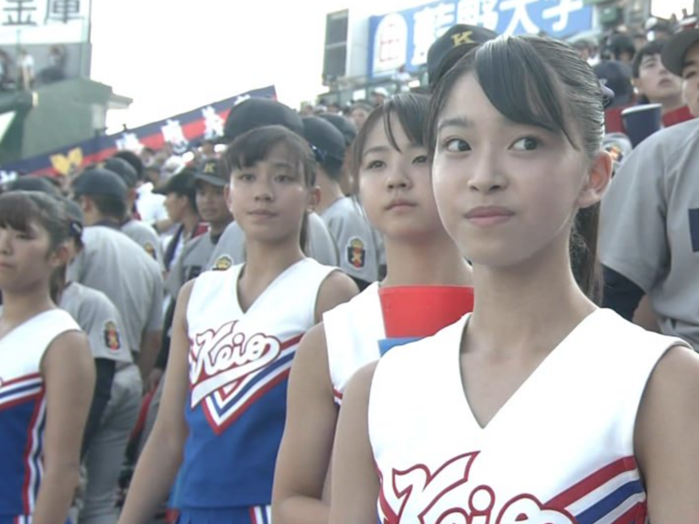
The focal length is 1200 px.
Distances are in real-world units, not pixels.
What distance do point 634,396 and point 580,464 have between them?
0.12 meters

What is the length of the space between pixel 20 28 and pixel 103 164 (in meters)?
16.6

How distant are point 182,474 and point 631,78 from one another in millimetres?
5148

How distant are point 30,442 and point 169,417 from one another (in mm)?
830

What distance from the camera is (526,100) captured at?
1.79 metres

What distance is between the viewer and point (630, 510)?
5.54 ft

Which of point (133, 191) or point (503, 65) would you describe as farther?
point (133, 191)

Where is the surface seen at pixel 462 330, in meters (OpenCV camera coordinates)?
(0.18, 0.11, 1.92)

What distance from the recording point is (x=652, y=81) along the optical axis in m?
6.19

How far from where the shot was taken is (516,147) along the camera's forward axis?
1.78 m

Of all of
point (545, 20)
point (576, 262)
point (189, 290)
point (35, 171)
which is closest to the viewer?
point (576, 262)

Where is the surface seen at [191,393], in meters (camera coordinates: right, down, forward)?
(-0.44, 0.36, 3.35)

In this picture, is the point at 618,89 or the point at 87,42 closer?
the point at 618,89

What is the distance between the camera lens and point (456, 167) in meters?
1.82

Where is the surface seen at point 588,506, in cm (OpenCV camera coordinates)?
(33, 34, 166)

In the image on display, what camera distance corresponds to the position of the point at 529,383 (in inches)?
68.6

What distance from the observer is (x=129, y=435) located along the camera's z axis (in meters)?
6.04

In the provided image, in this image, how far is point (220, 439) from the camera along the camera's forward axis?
10.6ft

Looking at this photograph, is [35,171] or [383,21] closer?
[35,171]

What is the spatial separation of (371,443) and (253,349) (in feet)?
4.71

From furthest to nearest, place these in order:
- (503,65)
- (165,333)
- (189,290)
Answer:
1. (165,333)
2. (189,290)
3. (503,65)

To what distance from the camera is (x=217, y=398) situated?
3260mm

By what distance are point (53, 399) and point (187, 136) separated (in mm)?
16921
